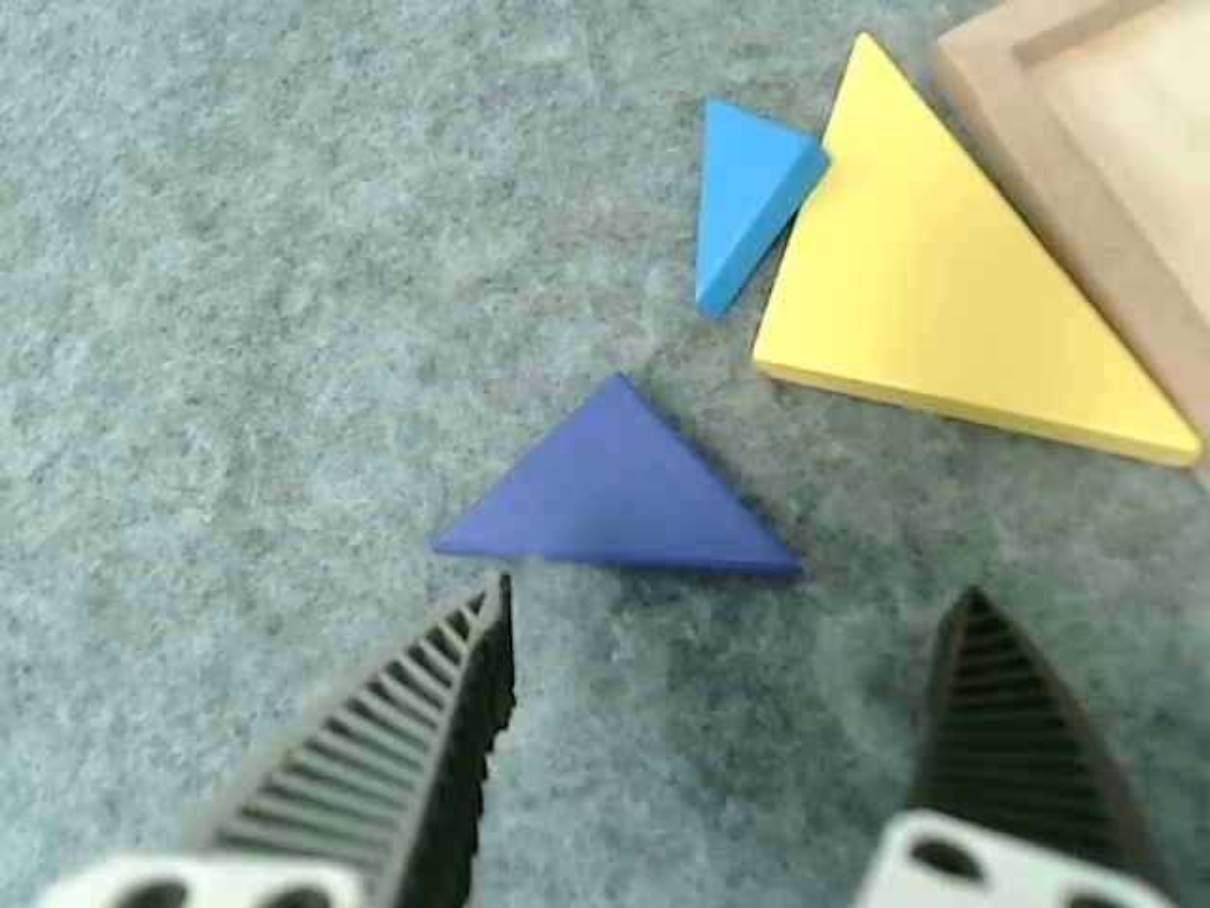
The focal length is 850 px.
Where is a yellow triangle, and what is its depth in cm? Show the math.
Location: (917, 297)
Opposite edges: (850, 393), (1037, 239)
Size in pixels = √((1037 − 850)² + (393 − 239)²) = 242 px
Actual size ≈ 3.9 cm
Depth = focal length × actual size ÷ size in pixels = 850 × 3.9 ÷ 242 = 13.7 cm
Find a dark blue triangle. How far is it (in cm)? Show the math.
Location: (611, 490)
Opposite edges: (616, 564), (626, 379)
Size in pixels = √((626 − 616)² + (564 − 379)²) = 185 px
Actual size ≈ 3.3 cm
Depth = focal length × actual size ÷ size in pixels = 850 × 3.3 ÷ 185 = 15.2 cm
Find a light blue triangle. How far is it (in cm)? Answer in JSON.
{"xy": [762, 165], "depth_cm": 15.7}
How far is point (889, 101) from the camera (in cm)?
15.6
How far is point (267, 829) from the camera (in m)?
0.082
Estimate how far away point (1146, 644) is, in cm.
12.9
